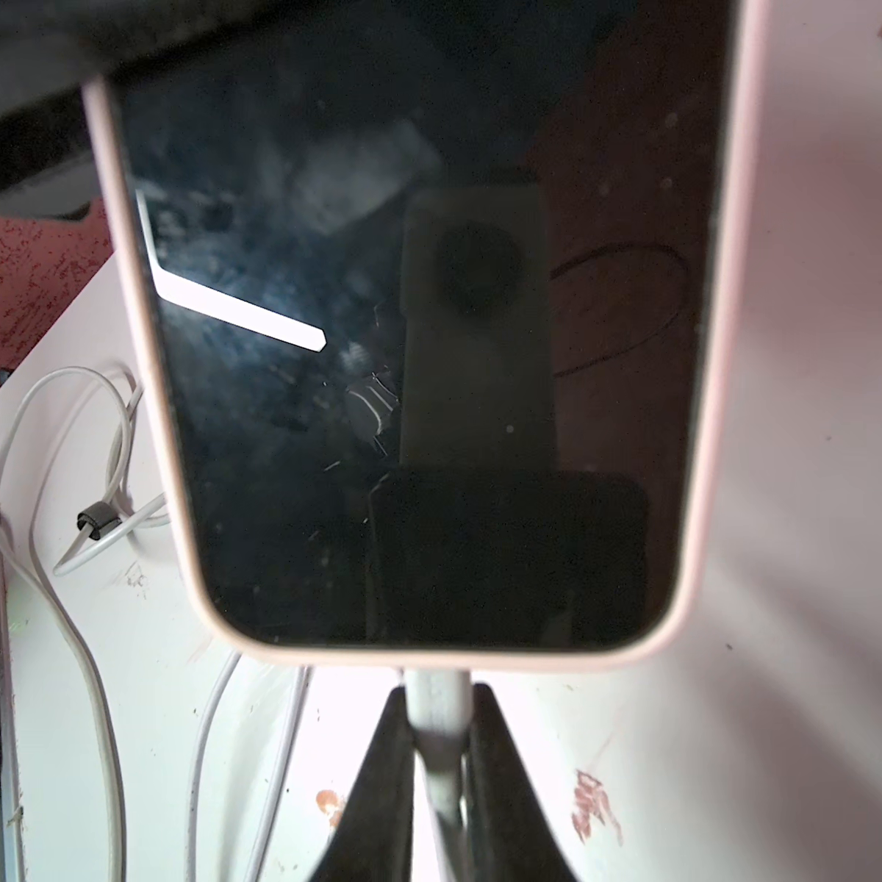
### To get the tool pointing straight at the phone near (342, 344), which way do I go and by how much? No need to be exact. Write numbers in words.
left: one centimetre / up: seven centimetres

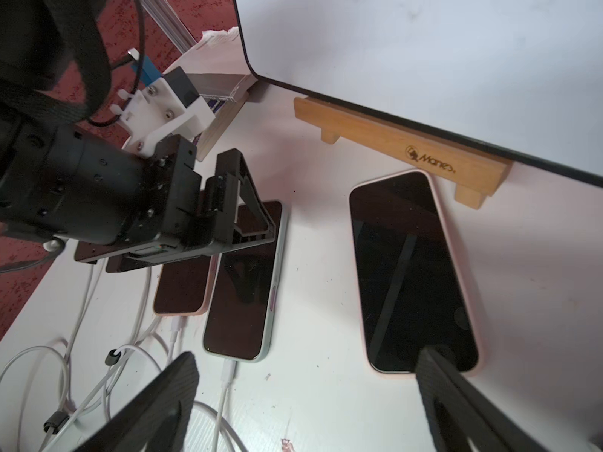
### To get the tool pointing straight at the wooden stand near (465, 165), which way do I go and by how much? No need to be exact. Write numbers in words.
right: ten centimetres / up: five centimetres

